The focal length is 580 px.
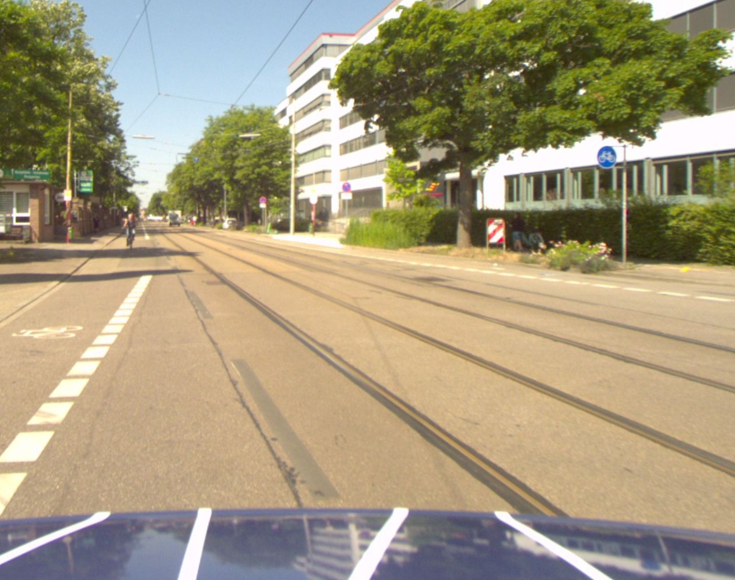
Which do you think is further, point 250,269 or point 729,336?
point 250,269

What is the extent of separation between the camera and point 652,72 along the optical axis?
1739cm

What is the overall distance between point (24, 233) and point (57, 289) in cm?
1887

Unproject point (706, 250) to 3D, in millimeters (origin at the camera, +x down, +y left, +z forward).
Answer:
(-1271, -8745, 19125)

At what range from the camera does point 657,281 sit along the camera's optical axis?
52.7ft

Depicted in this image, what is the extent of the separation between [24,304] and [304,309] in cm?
541

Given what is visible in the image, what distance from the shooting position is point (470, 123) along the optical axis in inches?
812

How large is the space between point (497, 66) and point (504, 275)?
12.7 metres

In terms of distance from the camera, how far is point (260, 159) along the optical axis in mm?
52230

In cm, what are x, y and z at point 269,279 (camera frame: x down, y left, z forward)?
(-27, 264, 1493)

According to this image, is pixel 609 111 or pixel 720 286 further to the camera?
pixel 609 111

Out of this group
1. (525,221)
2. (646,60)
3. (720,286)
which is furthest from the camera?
(525,221)

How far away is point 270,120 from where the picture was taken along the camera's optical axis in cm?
5933

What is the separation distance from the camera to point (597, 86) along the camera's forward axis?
1721 centimetres

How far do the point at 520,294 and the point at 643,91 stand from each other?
6686mm

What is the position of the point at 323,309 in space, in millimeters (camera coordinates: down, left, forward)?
(326, 896, 10518)

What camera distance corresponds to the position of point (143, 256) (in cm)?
2214

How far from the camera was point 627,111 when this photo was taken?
53.3 feet

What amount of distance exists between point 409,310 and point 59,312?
6.17 meters

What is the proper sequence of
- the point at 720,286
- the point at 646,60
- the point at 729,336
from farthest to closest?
1. the point at 646,60
2. the point at 720,286
3. the point at 729,336

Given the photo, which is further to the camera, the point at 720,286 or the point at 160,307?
the point at 720,286

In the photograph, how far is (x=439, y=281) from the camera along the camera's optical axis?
51.0 ft

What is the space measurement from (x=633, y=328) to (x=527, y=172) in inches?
1206
